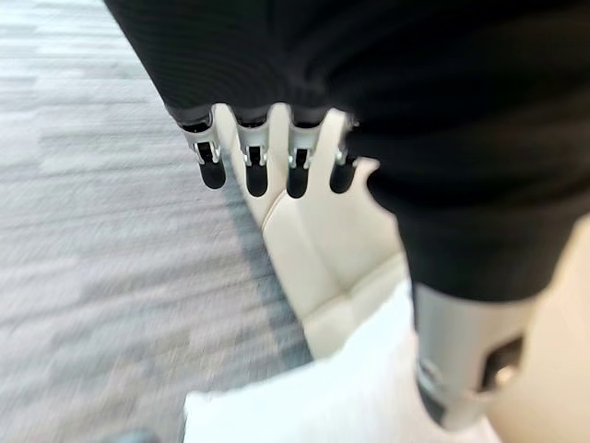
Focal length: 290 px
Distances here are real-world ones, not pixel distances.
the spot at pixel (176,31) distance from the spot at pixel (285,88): 2.6 cm
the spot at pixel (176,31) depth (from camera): 6.2 cm
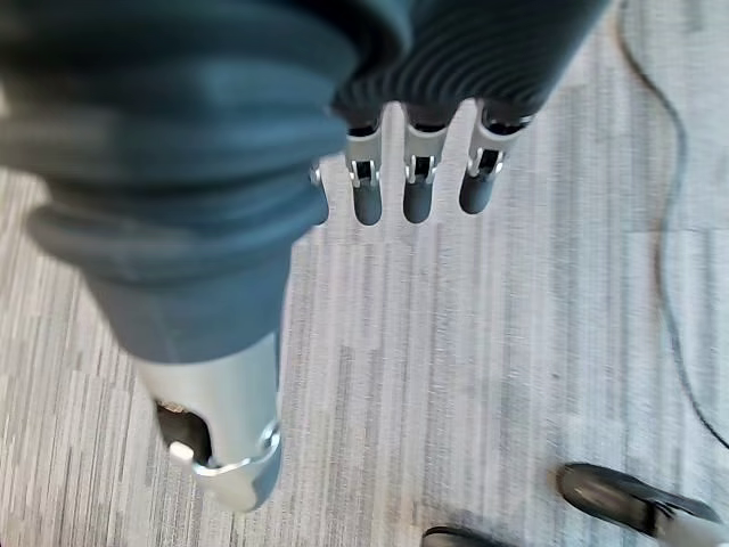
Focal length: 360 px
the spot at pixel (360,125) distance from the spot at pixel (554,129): 60.8 cm
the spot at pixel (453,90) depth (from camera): 6.5 cm
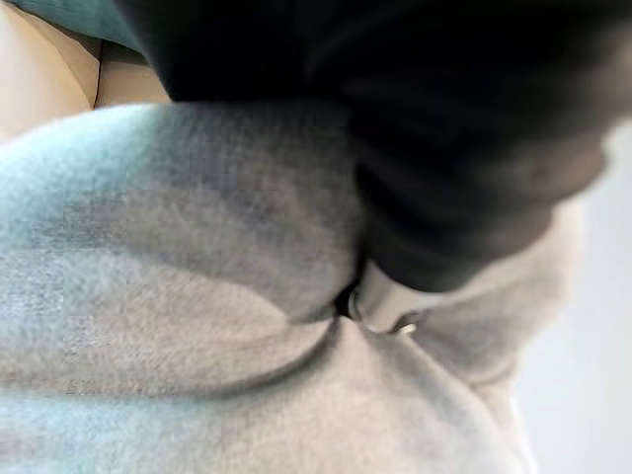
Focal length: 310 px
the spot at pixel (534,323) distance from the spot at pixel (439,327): 2.6 cm
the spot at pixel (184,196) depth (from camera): 8.2 cm
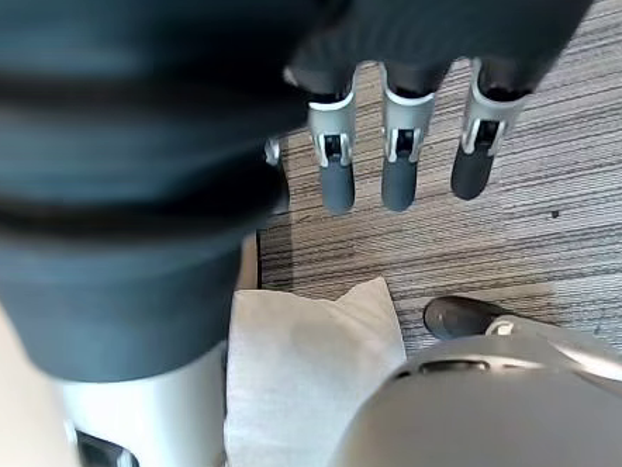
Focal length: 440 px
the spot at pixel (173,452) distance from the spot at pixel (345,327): 45.4 cm
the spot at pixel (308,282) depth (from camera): 68.6 cm
